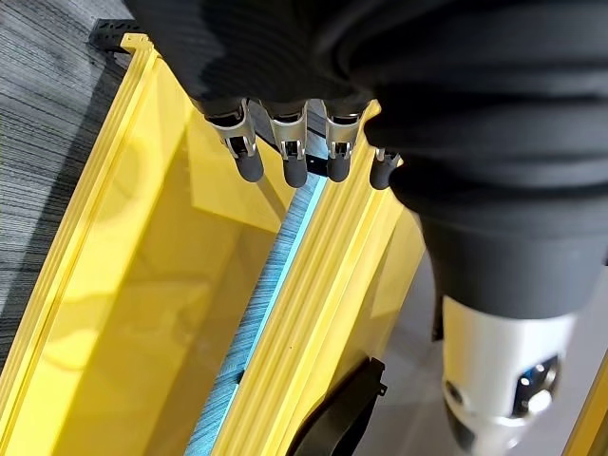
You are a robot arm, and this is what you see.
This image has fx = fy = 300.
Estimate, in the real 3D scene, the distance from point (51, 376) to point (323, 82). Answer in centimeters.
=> 54
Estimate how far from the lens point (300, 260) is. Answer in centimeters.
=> 24
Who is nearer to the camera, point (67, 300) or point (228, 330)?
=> point (67, 300)
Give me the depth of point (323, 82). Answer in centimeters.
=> 8
